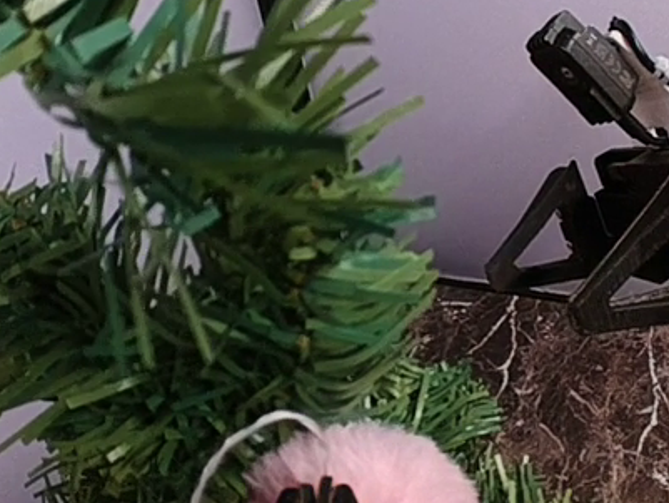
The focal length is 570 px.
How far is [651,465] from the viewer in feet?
1.436

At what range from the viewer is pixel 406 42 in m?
0.675

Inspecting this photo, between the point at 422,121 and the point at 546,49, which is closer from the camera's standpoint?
the point at 546,49

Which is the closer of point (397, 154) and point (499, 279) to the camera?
point (499, 279)

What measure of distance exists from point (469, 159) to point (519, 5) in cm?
21.2

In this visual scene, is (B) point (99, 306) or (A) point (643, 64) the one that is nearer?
(B) point (99, 306)

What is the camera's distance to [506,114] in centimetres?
65.8

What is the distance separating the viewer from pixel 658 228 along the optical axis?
0.201 m

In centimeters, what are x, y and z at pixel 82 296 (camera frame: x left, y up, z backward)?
(4.2, -0.8, -8.9)

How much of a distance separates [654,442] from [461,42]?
48.4 cm

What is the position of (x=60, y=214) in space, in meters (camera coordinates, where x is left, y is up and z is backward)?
(0.046, 0.006, -0.089)

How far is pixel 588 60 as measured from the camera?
22.7cm

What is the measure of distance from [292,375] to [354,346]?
0.013 meters

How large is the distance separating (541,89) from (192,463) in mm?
623

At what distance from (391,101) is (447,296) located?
0.263 metres

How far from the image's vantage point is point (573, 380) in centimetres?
55.1

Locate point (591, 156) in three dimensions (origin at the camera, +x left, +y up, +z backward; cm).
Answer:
(-30.6, 10.8, -62.7)

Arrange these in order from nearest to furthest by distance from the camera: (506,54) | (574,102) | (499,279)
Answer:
(574,102) → (499,279) → (506,54)

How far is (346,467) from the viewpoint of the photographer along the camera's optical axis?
3.80 inches

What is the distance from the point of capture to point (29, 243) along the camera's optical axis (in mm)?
86

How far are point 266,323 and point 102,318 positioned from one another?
0.028 meters

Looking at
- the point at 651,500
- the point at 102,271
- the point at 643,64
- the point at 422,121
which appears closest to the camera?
the point at 102,271

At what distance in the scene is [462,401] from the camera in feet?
0.589
